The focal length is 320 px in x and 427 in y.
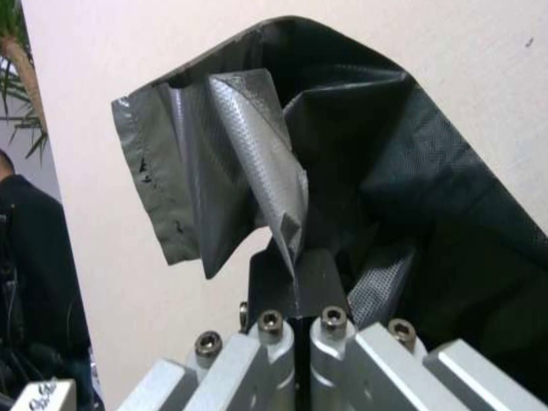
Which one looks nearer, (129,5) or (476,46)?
(476,46)

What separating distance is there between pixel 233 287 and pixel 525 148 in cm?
29.3

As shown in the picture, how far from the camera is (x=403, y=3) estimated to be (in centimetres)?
26.2

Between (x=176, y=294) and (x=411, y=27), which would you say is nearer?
(x=411, y=27)

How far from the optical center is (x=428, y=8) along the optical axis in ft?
0.831

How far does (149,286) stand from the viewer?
46.7 cm

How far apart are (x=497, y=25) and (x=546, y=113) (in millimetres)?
57

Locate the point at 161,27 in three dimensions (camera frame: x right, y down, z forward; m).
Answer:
(-0.164, -0.194, 0.458)

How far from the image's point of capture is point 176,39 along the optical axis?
17.40 inches

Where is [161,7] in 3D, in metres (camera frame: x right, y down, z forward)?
(-0.163, -0.215, 0.455)

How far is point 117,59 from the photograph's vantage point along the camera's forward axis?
524 millimetres

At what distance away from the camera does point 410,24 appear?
26.1 cm

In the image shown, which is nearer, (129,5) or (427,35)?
(427,35)

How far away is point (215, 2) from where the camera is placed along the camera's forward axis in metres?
0.397

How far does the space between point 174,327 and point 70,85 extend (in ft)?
1.410

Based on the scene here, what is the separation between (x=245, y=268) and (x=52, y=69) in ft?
1.857

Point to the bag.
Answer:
(316,189)

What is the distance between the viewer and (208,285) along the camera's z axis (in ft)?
1.323
